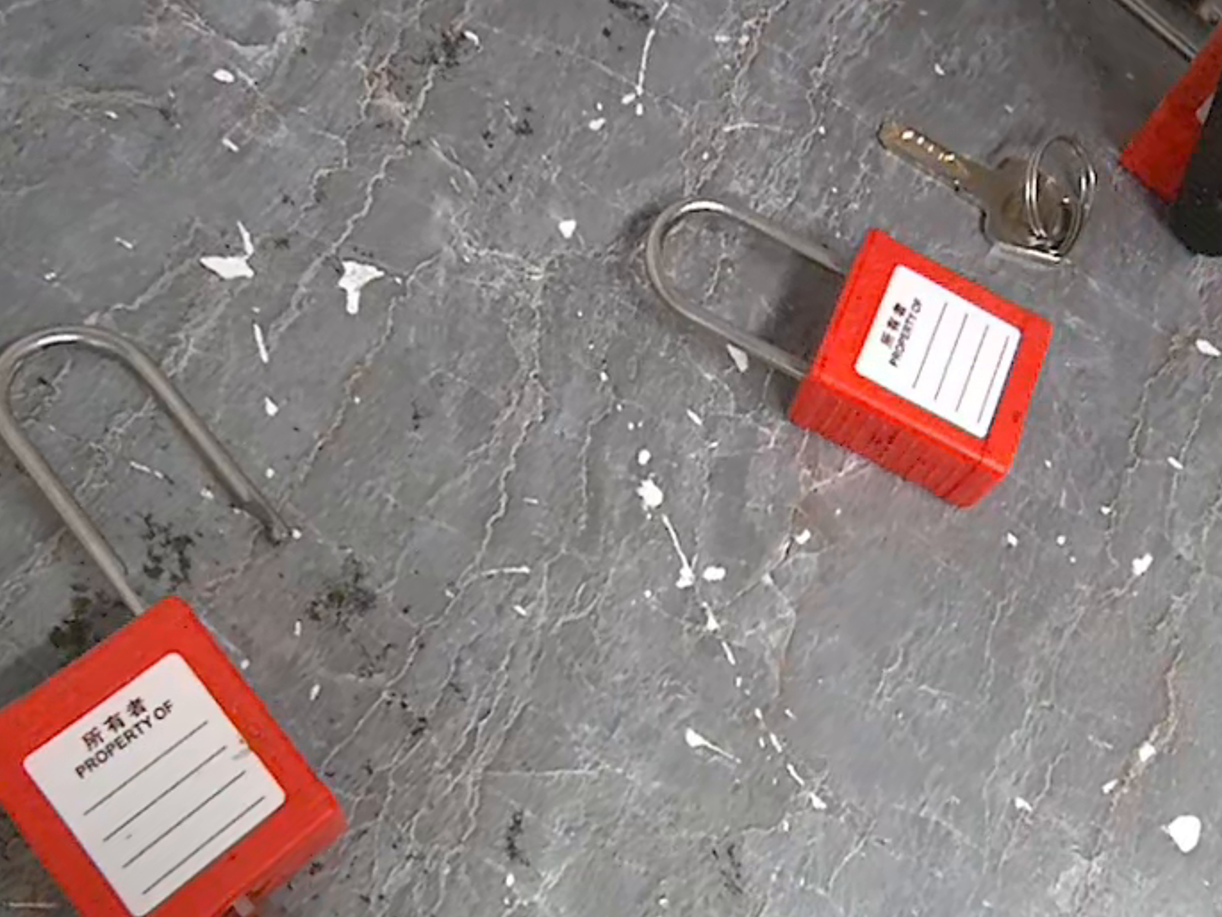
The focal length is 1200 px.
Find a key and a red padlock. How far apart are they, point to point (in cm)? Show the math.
Key: pixel (1026, 190), depth ≈ 29.3 cm
Red padlock: pixel (932, 352), depth ≈ 25.0 cm
Offset across the image ≈ 5.3 cm
Depth offset = 29.3 - 25.0 = 4.3 cm
Straight-line distance = √(offset across the image² + depth offset²) = √(5.3² + 4.3²) = 6.8 cm
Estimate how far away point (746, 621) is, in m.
0.244
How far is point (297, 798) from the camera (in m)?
0.195
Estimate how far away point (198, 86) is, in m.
0.251
